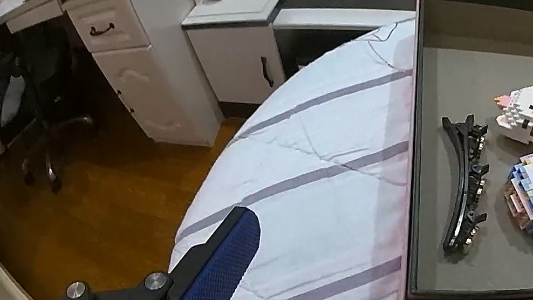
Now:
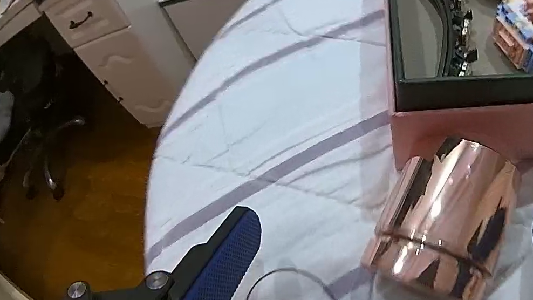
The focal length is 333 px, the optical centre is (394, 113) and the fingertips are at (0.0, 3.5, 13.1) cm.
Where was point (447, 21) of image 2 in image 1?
[464, 173]
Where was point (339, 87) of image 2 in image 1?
[354, 226]
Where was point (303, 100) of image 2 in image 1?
[321, 236]
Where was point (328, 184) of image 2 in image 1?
out of view
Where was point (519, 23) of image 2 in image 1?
[531, 191]
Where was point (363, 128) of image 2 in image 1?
[372, 274]
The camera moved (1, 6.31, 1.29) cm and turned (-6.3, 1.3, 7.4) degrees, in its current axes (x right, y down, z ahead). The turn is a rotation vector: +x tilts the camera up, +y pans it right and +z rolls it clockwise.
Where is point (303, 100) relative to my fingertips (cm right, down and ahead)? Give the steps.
In image 1: (321, 236)
Lens distortion: too large to triangulate
Estimated depth: about 17.3 cm
Right of the camera = (x - centre x) * depth / focal length = (303 - 394) * 17.3 / 333 = -4.7 cm
Down from the camera = (y - centre y) * depth / focal length = (100 - 113) * 17.3 / 333 = -0.7 cm
Offset = (right, down, depth) - fingertips = (-4.7, -0.7, 17.3) - (0.0, 3.5, 13.1) = (-4.7, -4.2, 4.2) cm
If I closed now, would that point be between the fingertips? no
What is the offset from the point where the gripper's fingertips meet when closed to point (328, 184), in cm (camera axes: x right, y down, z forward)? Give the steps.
In image 1: out of view, so can't triangulate
Estimated depth: about 14.6 cm
Right of the camera = (x - centre x) * depth / focal length = (328 - 394) * 14.6 / 333 = -2.9 cm
Down from the camera = (y - centre y) * depth / focal length = (184 - 113) * 14.6 / 333 = 3.1 cm
Offset = (right, down, depth) - fingertips = (-2.9, 3.1, 14.6) - (0.0, 3.5, 13.1) = (-2.9, -0.4, 1.5) cm
If I closed now, would that point be between the fingertips? no
